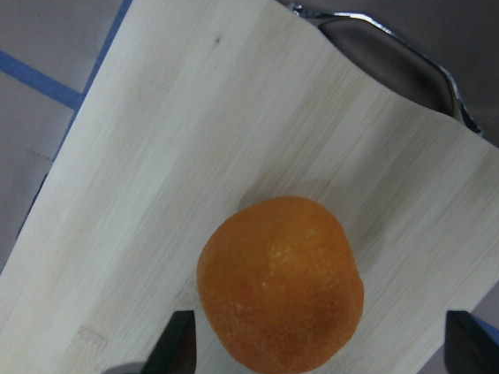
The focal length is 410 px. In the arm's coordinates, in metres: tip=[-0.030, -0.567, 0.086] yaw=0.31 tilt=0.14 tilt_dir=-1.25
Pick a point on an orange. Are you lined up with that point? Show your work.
Orange: at (281, 286)
Spot straight below the gripper: (316, 321)
Gap right in the image ≈ -0.014 m
Gap up in the image ≈ 0.016 m
Image right, in the arm's axes = (cos(yaw), sin(yaw)) = (cos(0.31), sin(0.31)) = (0.952, 0.305)
Image up, in the arm's axes = (-sin(yaw), cos(yaw)) = (-0.305, 0.952)
Move = gap right · image right + gap up · image up = -0.014 · (0.952, 0.305) + 0.016 · (-0.305, 0.952) = (-0.018, 0.011) m
New position = tip + move = (-0.030, -0.567) + (-0.018, 0.011) = (-0.048, -0.556) m
Distance to move = √((-0.018)² + 0.011²) = 0.021 m
Lined up (within 0.02 m)? 0.021 ≥ 0.02, so no
